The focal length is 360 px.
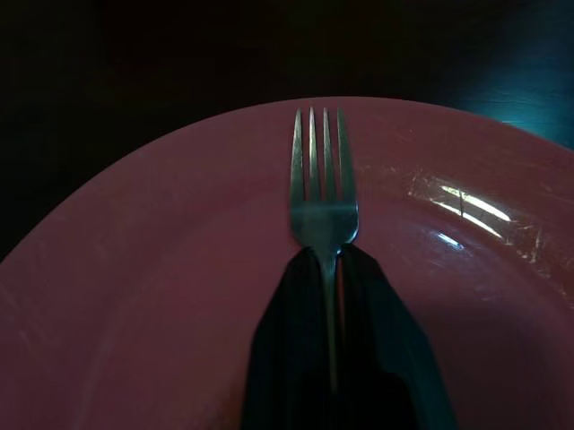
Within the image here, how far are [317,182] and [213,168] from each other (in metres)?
0.039

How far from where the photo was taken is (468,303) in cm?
11.1

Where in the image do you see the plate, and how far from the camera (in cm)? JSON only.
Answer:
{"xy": [152, 269], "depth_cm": 11.8}

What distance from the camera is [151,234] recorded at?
122 millimetres

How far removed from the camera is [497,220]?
0.400 ft

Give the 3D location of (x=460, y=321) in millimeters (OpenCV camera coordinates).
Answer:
(52, 33, 108)

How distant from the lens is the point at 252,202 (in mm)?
133

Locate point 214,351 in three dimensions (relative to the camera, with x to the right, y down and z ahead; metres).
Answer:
(-0.020, 0.040, 0.102)

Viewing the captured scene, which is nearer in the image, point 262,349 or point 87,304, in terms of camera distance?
point 262,349

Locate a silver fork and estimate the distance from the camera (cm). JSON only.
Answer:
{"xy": [321, 193], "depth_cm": 12.8}

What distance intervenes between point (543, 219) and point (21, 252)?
161 millimetres

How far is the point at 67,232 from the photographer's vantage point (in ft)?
0.373

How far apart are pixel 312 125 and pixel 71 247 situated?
0.306 feet

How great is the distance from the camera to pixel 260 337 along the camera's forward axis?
0.250 ft

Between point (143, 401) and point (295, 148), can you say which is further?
point (295, 148)

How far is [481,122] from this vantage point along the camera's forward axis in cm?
13.4

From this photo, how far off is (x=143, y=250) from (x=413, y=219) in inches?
3.65

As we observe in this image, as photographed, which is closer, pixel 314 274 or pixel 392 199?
pixel 314 274

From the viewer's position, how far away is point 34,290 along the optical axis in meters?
0.103
